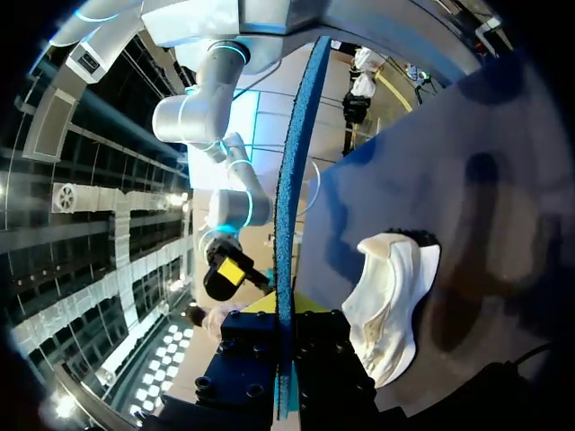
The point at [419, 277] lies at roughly 21 cm from the camera.
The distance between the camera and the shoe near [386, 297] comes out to 21 cm.
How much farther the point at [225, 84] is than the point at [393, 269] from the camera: 14 cm.
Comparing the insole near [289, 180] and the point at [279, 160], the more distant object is the point at [279, 160].
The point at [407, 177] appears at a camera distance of 30 cm.
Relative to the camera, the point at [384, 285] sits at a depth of 23 cm.
